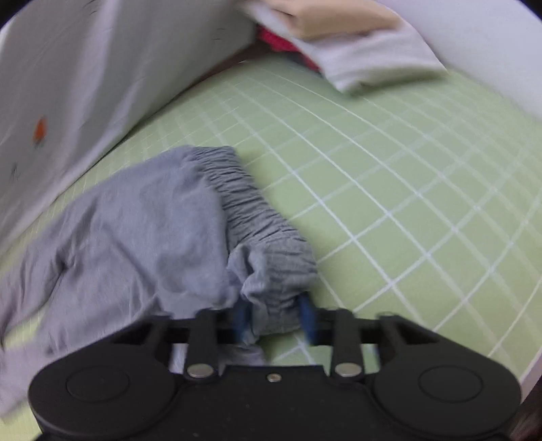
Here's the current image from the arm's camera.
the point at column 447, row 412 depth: 34 millimetres
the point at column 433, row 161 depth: 206 millimetres
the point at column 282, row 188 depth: 237 millimetres
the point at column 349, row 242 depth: 191 millimetres
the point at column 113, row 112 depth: 374 millimetres
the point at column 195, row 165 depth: 216 millimetres
